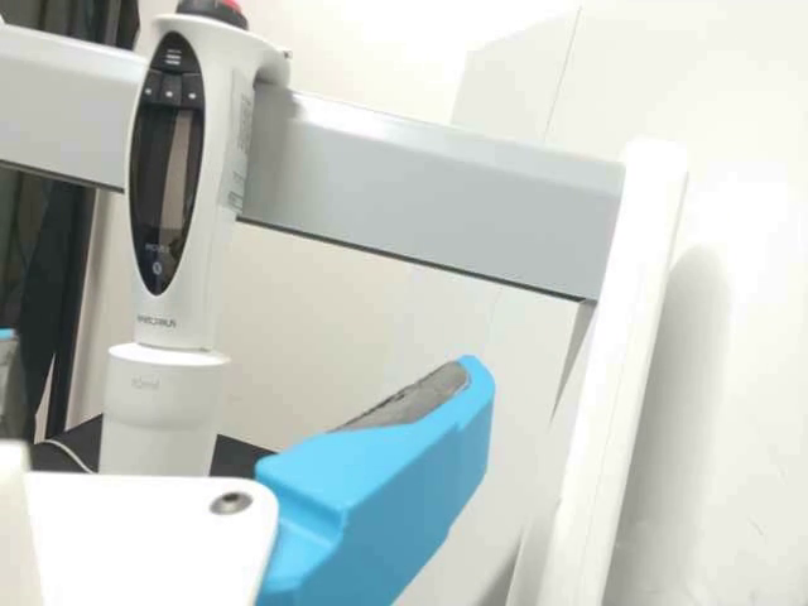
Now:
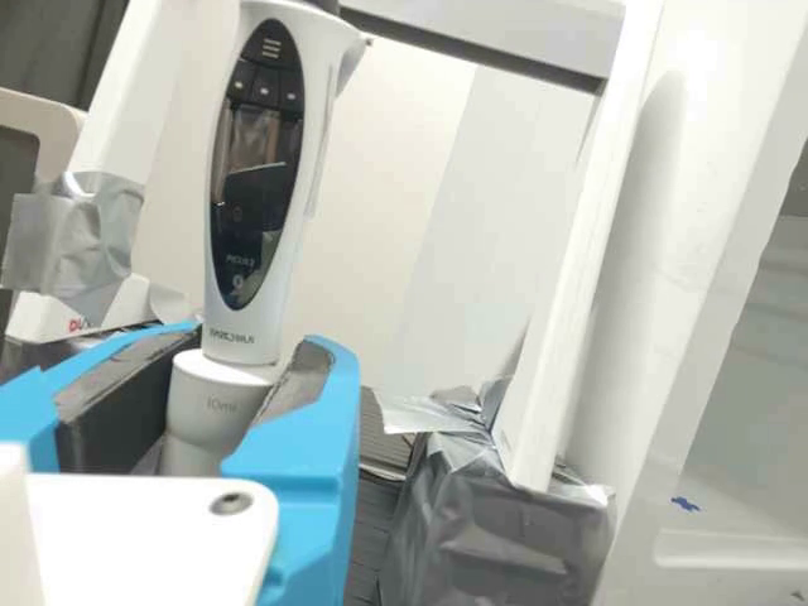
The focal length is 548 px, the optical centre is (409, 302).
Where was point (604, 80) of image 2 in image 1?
[587, 297]
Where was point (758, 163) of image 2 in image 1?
out of view
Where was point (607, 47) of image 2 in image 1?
[595, 242]
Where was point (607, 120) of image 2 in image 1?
[598, 374]
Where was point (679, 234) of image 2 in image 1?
[725, 542]
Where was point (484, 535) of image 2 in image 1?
out of view
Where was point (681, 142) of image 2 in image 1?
[723, 372]
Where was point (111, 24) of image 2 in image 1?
hidden
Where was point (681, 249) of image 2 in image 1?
[728, 571]
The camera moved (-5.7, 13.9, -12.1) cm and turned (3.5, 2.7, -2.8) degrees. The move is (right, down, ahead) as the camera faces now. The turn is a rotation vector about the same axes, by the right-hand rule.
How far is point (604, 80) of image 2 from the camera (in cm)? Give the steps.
Match in image 1: (587, 297)
Lens distortion: small
Corrected for the turn = (587, 297) rotated by (-3.5, -2.7, 2.8) degrees = (558, 338)
Shift in y = 338 - 80 = 258 px
Pixels from centre = 338 - 302 = 36 px
Depth = (focal length · move down - pixels from centre · move ahead) / shift = (548 · 13.9 - 36 · (-12.1)) / 258 = (7617.2 - (-435.6)) / 258 = 8052.8 / 258 = 31.2 cm
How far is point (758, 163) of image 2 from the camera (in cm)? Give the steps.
Match in image 1: out of view, so can't triangulate
Depth ≈ 29.0 cm
